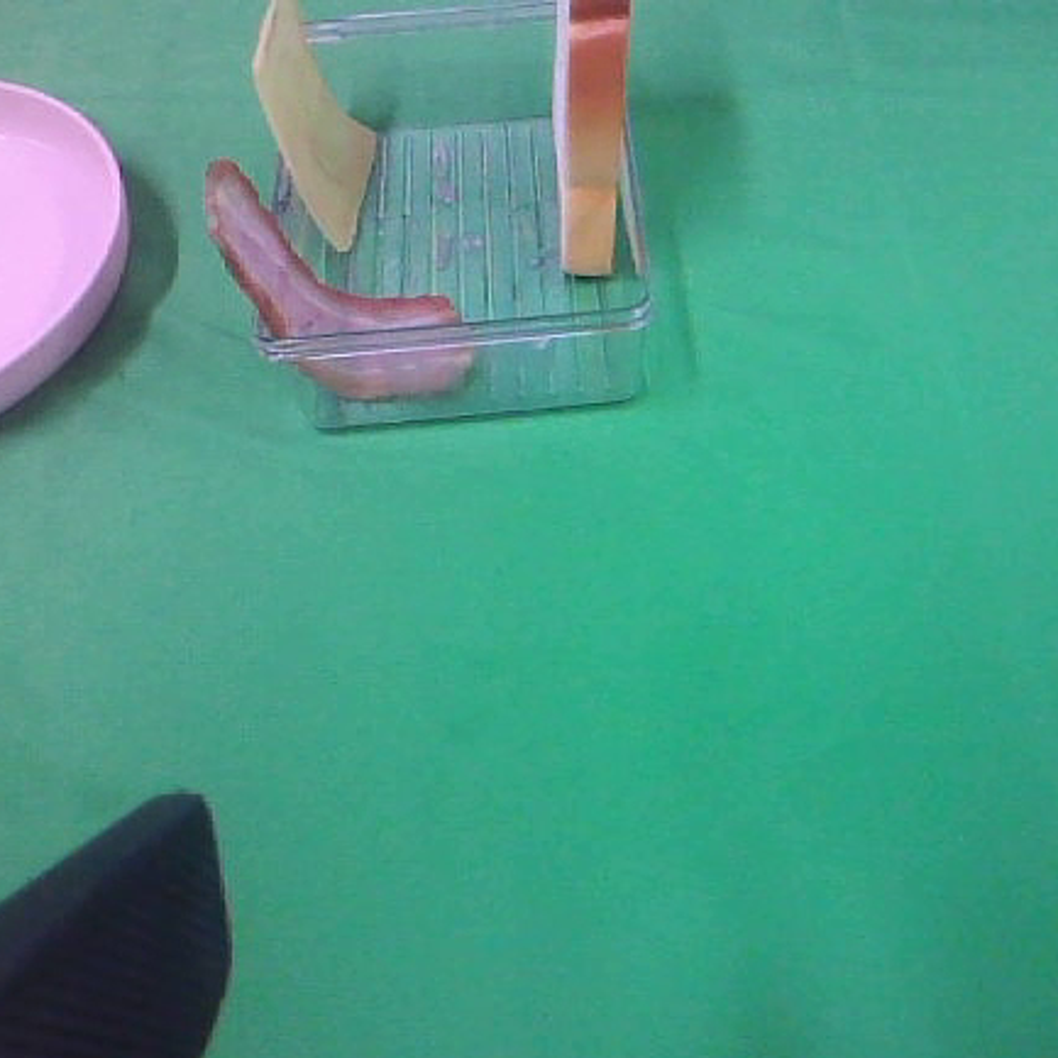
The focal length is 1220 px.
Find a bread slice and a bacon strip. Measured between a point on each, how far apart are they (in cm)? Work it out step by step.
Bread slice: at (577, 98), depth ~ 41.8 cm
Bacon strip: at (294, 304), depth ~ 41.8 cm
Difference across the image ~ 11.9 cm
Depth difference = 41.8 - 41.8 = 0.0 cm
Total distance = sqrt(difference across the image**2 + depth difference**2) = sqrt(11.9**2 + 0.0**2) = 11.9 cm
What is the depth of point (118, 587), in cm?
40.2
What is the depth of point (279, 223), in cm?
46.0
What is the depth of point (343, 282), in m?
0.481
